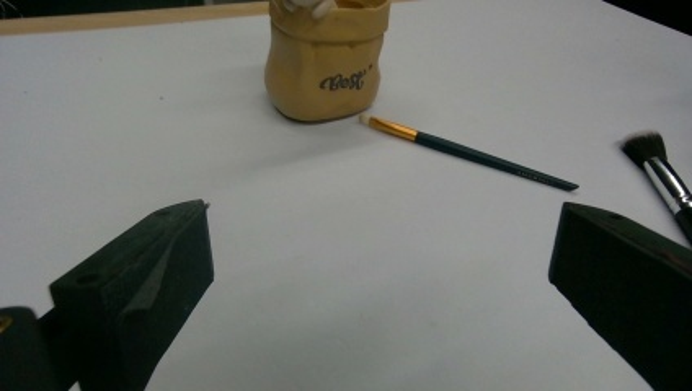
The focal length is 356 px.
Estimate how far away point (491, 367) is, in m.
0.146
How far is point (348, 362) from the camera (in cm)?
14.1
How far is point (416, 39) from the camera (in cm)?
37.3
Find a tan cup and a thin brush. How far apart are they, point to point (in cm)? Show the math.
Tan cup: at (325, 69), depth ~ 22.2 cm
Thin brush: at (468, 151), depth ~ 24.0 cm
Gap in the image plane ~ 10.9 cm
Depth gap = 24.0 - 22.2 = 1.8 cm
Distance = sqrt(gap in the image plane**2 + depth gap**2) = sqrt(10.9**2 + 1.8**2) = 11.0 cm
